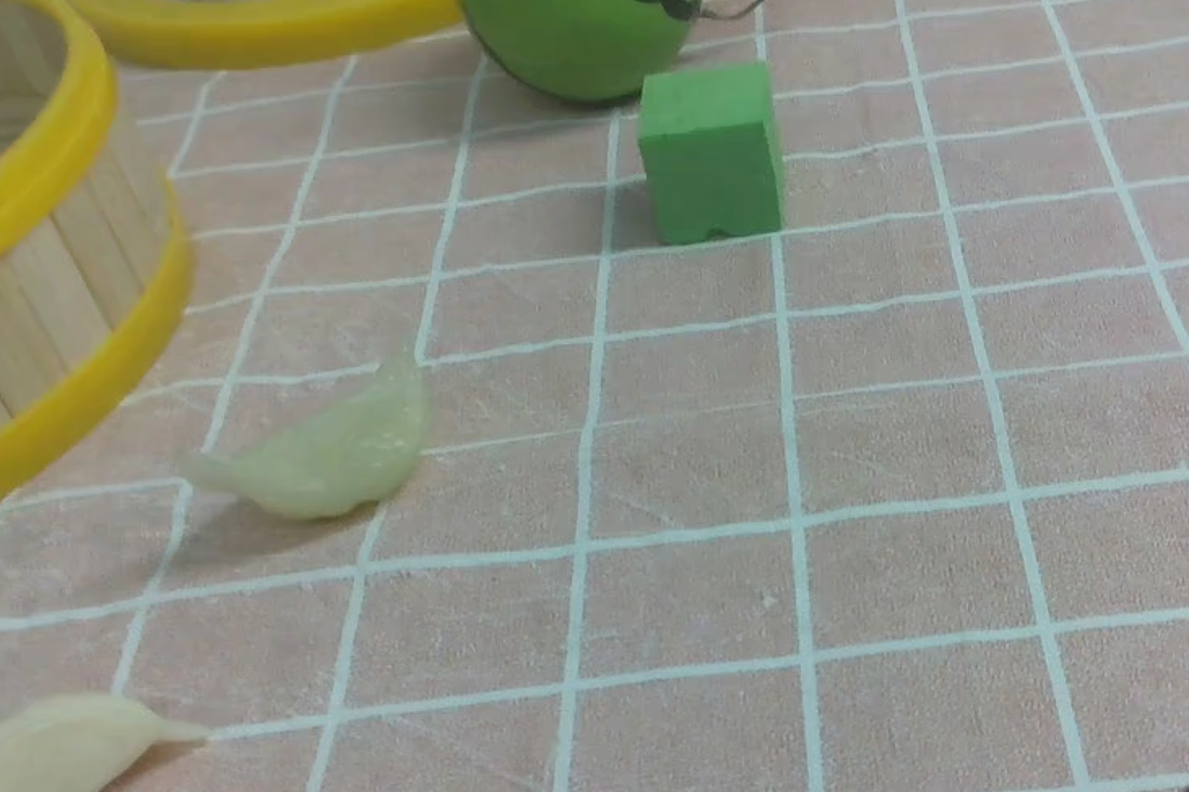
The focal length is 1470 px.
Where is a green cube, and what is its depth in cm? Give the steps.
Pixel: (707, 106)
Opposite edges: (699, 69), (722, 236)
Size in pixels = √((722 − 699)² + (236 − 69)²) = 169 px
True size ≈ 4.6 cm
Distance = focal length × true size / size in pixels = 1470 × 4.6 / 169 = 40.0 cm
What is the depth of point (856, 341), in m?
0.369
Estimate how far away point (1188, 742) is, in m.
0.271
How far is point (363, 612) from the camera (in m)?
0.320
